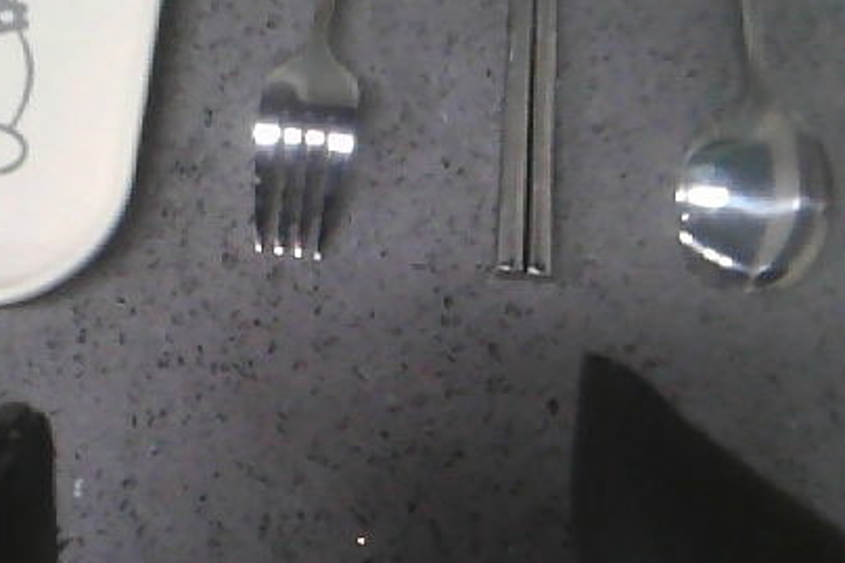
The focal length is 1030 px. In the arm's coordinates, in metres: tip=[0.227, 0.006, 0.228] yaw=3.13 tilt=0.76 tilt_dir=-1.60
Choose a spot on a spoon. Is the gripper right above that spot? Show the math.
Spoon: pixel (756, 181)
Going straight down, the gripper lands at: (317, 544)
Gap right in the picture ~ 0.109 m
Gap up in the picture ~ 0.083 m
Picture right, in the arm's axes = (cos(yaw), sin(yaw)) = (cos(3.13), sin(3.13)) = (-1.000, 0.012)
Picture up, in the arm's axes = (-sin(yaw), cos(yaw)) = (-0.012, -1.000)
Move = gap right * picture right + gap up * picture up = 0.109 * (-1.000, 0.012) + 0.083 * (-0.012, -1.000) = (-0.110, -0.082) m
Goal = tip + move = (0.227, 0.006) + (-0.110, -0.082) = (0.117, -0.076) m
Length of the move = sqrt((-0.110)**2 + (-0.082)**2) = 0.137 m
Lined up (within 0.02 m)? 0.137 >= 0.02, so no
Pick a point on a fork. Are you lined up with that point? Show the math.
Fork: pixel (304, 126)
Going straight down, the gripper lands at: (317, 544)
Gap right in the picture ~ -0.002 m
Gap up in the picture ~ 0.097 m
Picture right, in the arm's axes = (cos(yaw), sin(yaw)) = (cos(3.13), sin(3.13)) = (-1.000, 0.012)
Picture up, in the arm's axes = (-sin(yaw), cos(yaw)) = (-0.012, -1.000)
Move = gap right * picture right + gap up * picture up = -0.002 * (-1.000, 0.012) + 0.097 * (-0.012, -1.000) = (0.001, -0.097) m
Goal = tip + move = (0.227, 0.006) + (0.001, -0.097) = (0.228, -0.091) m
Length of the move = sqrt(0.001**2 + (-0.097)**2) = 0.097 m
Lined up (within 0.02 m)? 0.097 >= 0.02, so no
